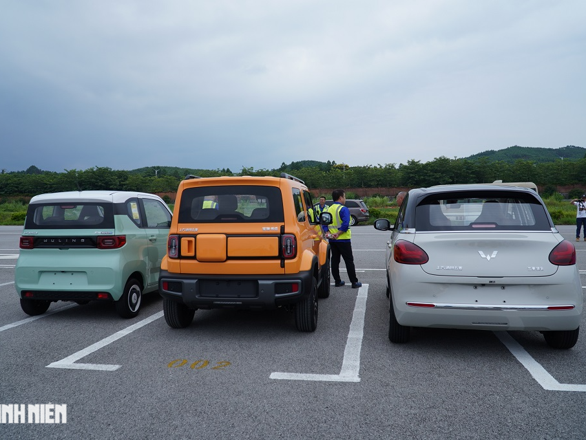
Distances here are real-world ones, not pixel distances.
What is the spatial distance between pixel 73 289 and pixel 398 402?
430 cm

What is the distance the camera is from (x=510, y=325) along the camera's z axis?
410 cm

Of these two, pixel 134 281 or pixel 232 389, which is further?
pixel 134 281

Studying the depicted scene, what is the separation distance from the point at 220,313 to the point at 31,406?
10.2 ft

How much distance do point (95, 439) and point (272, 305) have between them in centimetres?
225

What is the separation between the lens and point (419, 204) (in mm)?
4760

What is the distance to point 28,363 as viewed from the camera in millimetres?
4330

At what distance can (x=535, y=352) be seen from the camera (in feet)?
15.0

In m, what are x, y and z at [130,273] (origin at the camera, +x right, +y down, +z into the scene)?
(-2.23, 0.73, 5.95)

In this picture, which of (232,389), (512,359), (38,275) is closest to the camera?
(232,389)

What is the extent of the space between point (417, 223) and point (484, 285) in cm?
89

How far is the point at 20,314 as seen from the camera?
6.40 meters

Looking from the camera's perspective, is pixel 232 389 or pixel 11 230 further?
pixel 11 230

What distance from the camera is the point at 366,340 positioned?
5.03m

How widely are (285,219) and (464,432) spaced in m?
2.71

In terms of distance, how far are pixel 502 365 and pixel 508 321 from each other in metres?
0.47

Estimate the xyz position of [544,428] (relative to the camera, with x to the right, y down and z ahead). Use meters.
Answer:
(1.71, 1.41, 3.02)

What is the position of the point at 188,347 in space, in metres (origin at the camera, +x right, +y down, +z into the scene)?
(-1.15, 1.40, 4.78)

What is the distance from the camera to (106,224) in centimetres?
580

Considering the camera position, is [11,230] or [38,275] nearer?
[38,275]

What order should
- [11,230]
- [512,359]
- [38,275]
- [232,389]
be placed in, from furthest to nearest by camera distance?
1. [11,230]
2. [38,275]
3. [512,359]
4. [232,389]

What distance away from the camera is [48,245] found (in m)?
5.76

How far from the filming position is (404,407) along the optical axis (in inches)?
131
